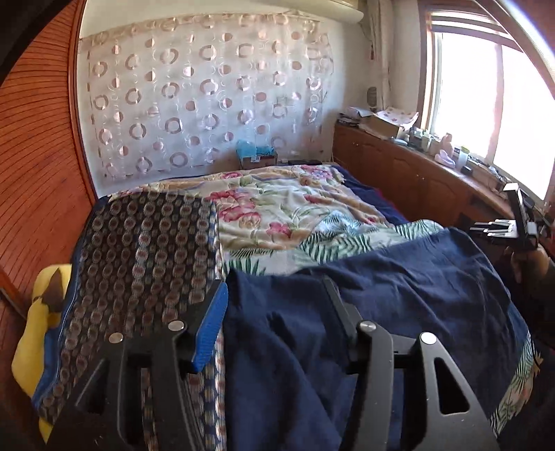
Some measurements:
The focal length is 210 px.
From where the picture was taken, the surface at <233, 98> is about 1.54 meters away.
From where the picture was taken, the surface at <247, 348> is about 0.19 meters away.
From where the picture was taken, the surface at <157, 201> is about 0.23 meters away.
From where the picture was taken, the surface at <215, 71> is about 1.34 meters away.
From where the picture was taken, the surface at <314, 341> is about 0.21 meters away.
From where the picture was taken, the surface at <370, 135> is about 1.58 meters away.
